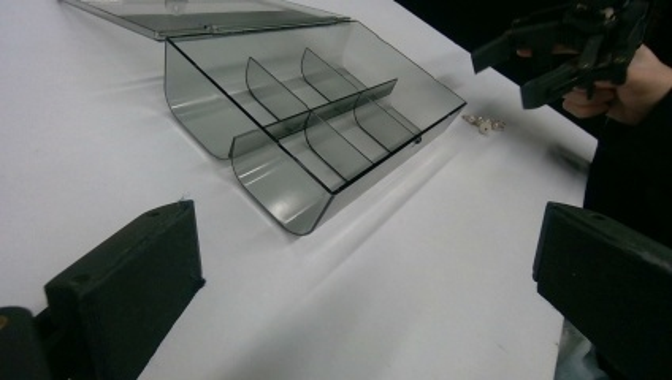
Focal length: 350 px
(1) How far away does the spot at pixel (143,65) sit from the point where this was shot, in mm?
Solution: 225 mm
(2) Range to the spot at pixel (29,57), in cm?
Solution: 19.3 cm
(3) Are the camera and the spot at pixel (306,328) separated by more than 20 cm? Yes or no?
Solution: no
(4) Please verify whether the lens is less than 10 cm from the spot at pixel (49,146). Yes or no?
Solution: no
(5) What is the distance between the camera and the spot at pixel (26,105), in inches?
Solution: 6.8 in
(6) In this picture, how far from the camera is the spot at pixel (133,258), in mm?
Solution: 63 mm
